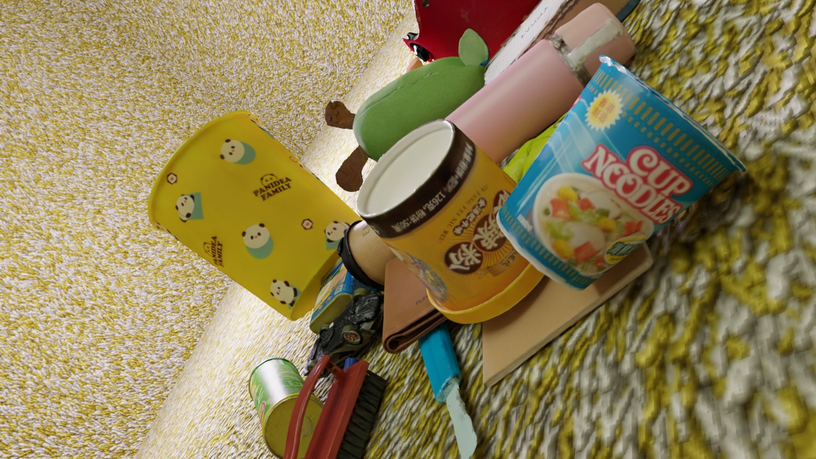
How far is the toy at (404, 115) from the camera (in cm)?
76.0
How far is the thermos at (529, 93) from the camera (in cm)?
52.4
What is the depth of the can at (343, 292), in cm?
76.8
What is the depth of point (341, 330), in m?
0.680
